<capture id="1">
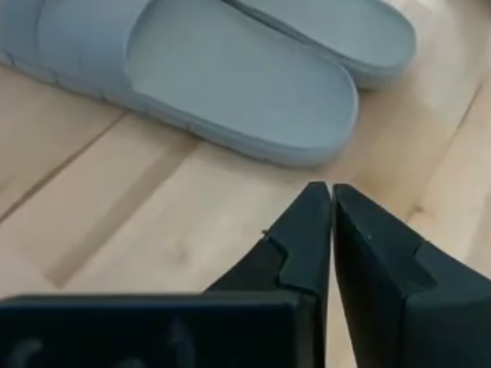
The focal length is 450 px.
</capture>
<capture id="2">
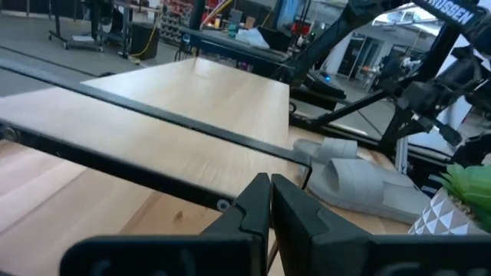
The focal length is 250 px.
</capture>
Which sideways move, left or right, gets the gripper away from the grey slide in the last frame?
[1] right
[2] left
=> 2
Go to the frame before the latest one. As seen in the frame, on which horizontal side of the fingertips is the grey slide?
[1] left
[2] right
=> 1
